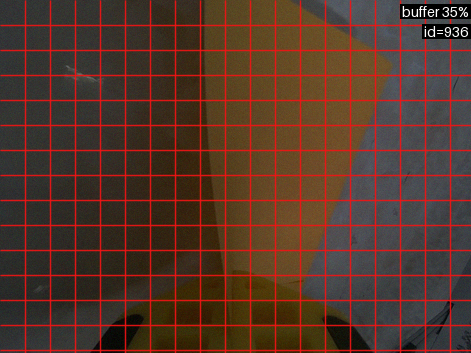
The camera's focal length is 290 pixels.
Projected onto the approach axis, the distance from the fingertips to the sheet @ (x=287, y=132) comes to 42 millimeters.
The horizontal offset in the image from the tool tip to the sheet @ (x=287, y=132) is 21 millimeters right.
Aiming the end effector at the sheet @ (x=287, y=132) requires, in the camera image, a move up.
